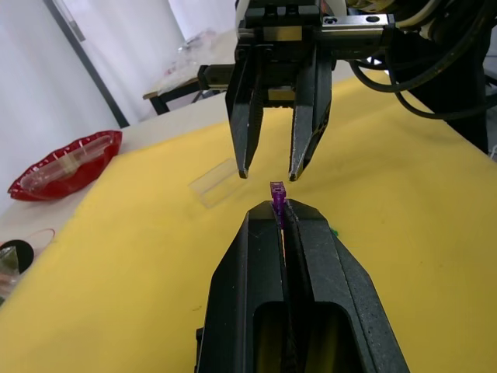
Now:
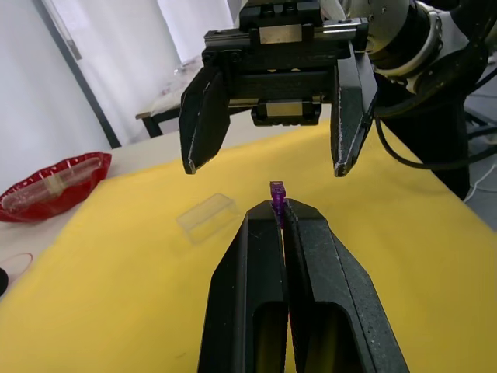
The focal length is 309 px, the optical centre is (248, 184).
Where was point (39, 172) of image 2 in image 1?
[54, 153]
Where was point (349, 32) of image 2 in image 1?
moved
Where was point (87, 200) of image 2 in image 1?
[101, 175]
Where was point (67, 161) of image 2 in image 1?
[79, 141]
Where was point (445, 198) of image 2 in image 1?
[460, 147]
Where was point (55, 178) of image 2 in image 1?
[69, 157]
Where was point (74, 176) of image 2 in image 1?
[87, 155]
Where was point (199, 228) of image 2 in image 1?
[211, 193]
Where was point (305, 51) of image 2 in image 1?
moved
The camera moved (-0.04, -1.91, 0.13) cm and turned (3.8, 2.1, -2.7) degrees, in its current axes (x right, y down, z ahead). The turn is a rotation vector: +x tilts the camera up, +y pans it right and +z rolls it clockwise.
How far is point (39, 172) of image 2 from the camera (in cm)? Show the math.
Same point in image 1: (54, 153)
Lens distortion: small
Corrected for the turn = (54, 153) rotated by (-3.8, -2.1, 2.7) degrees = (40, 164)
Shift in y = 164 - 172 = -8 px, too small to triangulate
Estimated depth ≈ 67.2 cm
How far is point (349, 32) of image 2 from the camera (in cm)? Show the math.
Same point in image 1: it moved, so can't triangulate
Estimated depth ≈ 14.5 cm
